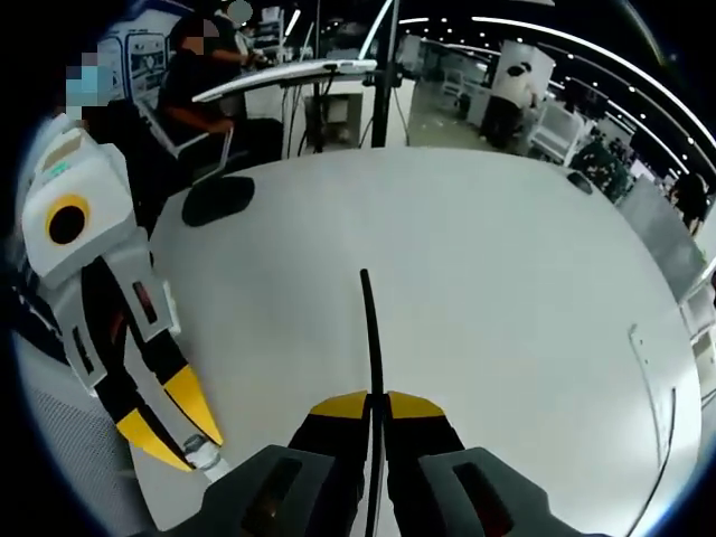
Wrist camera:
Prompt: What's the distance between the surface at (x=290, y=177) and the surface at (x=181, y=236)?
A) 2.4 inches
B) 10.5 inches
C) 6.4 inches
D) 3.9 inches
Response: C

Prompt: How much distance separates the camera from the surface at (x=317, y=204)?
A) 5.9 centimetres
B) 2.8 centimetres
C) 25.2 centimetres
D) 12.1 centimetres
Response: C

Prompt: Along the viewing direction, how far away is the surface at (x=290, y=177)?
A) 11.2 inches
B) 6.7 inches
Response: A

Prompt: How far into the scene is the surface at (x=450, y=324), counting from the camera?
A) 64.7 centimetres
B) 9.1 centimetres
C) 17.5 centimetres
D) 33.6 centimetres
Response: C

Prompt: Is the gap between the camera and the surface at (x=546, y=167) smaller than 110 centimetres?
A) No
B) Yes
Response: B

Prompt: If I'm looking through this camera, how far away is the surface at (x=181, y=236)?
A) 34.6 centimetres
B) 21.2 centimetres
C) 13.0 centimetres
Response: B

